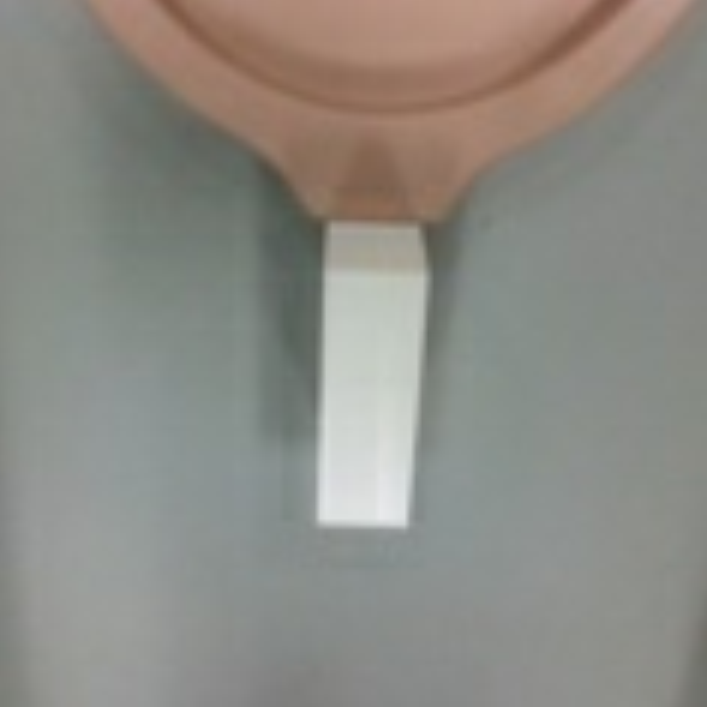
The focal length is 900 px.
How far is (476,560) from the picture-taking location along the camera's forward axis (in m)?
0.244

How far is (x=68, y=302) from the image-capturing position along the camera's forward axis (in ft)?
0.705

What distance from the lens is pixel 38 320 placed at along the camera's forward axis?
0.217 metres

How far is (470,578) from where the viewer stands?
246 mm

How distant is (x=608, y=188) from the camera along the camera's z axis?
201mm

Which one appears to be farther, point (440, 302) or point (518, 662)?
point (518, 662)

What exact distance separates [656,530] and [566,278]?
0.077 m

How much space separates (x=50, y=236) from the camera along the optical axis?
208mm

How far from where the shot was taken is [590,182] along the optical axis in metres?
0.200

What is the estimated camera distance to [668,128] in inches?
7.67

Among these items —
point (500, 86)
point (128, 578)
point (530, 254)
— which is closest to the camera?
point (500, 86)

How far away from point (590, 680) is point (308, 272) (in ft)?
0.480

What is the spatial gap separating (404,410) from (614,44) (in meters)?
0.078

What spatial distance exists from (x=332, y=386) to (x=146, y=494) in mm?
84

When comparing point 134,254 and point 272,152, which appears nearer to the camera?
point 272,152

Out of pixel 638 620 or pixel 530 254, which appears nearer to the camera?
pixel 530 254

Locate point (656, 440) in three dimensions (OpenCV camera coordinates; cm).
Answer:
(7.7, 2.2, 22.7)

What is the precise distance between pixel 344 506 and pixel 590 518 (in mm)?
83

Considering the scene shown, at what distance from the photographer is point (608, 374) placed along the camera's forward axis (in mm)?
220

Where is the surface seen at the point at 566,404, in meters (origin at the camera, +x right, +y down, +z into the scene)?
(0.053, 0.013, 0.224)

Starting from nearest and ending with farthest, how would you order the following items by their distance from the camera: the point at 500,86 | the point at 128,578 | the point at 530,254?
the point at 500,86 → the point at 530,254 → the point at 128,578

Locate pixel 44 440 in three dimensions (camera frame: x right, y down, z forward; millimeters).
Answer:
(-77, 22, 230)

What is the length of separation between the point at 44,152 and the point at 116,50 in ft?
0.090
